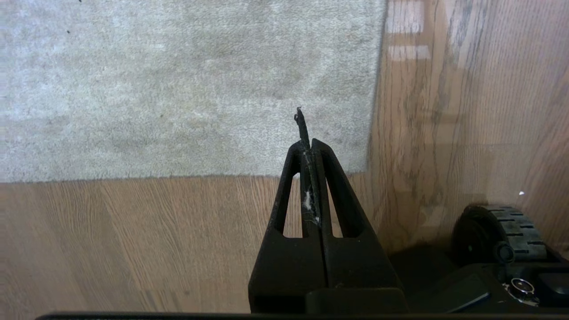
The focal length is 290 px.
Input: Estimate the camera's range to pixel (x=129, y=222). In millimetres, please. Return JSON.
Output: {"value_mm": 563}
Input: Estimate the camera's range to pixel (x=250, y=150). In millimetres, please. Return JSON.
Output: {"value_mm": 475}
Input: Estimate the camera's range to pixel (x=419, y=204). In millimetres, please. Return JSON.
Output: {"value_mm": 529}
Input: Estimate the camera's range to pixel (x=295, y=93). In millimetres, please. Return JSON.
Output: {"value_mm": 435}
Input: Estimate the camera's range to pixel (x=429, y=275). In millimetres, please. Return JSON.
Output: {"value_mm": 463}
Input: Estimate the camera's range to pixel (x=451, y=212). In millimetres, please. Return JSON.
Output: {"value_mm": 534}
